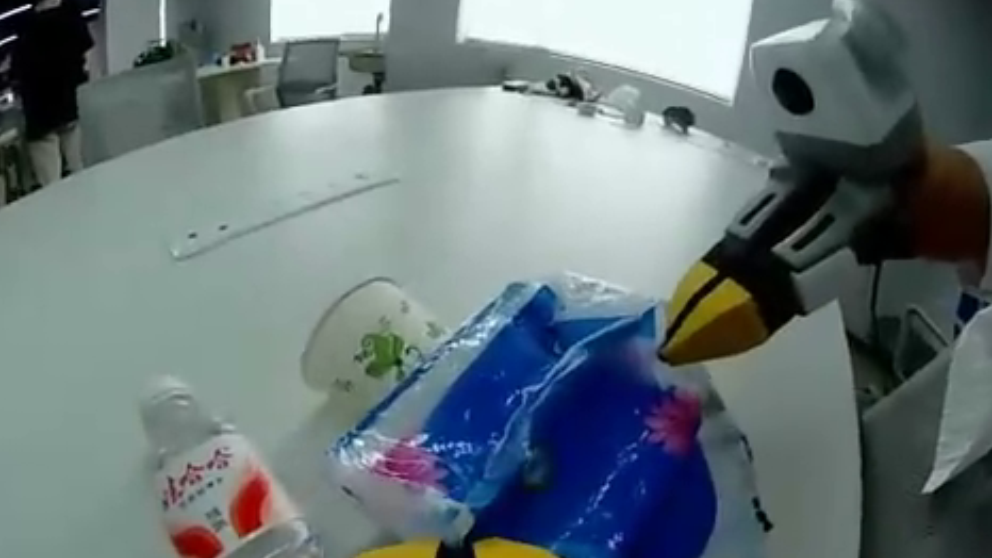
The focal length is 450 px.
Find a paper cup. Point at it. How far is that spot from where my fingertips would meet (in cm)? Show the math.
Where the fingertips would meet: at (447, 514), depth ≈ 12.4 cm
Paper cup: at (373, 333), depth ≈ 20.9 cm
Forward = object depth - fingertip depth = 20.9 - 12.4 = 8.5 cm
Right of the fingertips ≈ -3.6 cm
Down from the fingertips ≈ -5.4 cm
Straight-line distance = √(forward² + right² + down²) = √(8.5² + (-3.6)² + (-5.4)²) = 10.7 cm
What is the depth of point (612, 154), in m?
0.793
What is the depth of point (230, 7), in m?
3.515
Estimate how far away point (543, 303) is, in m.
0.191
